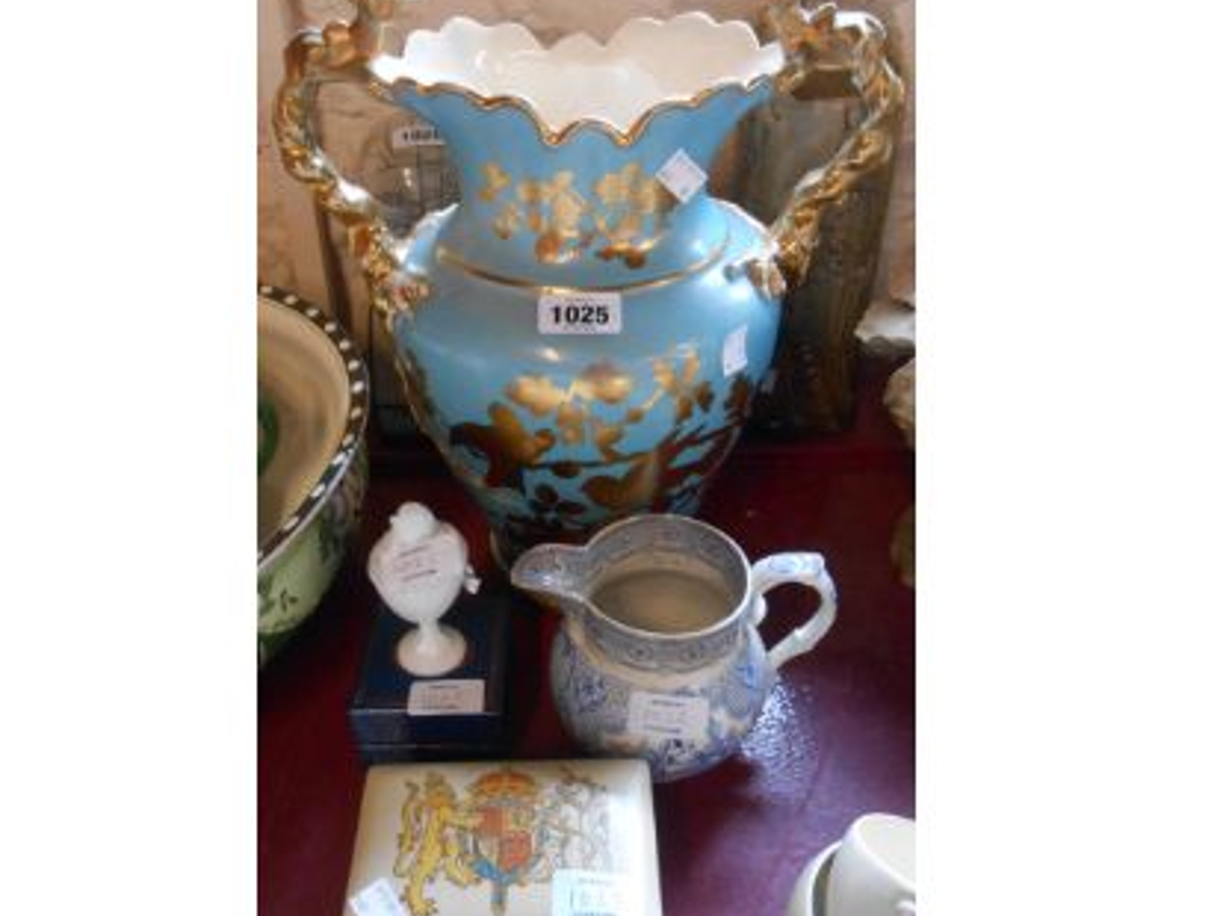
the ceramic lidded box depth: 65.6 centimeters
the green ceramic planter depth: 87.3 centimeters
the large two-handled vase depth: 72.4 centimeters
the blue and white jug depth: 69.0 centimeters
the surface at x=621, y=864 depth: 66.3 centimeters
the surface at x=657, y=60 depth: 80.4 centimeters
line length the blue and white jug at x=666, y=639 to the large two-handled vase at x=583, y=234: 19.3 centimeters
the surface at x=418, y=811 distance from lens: 69.1 centimeters
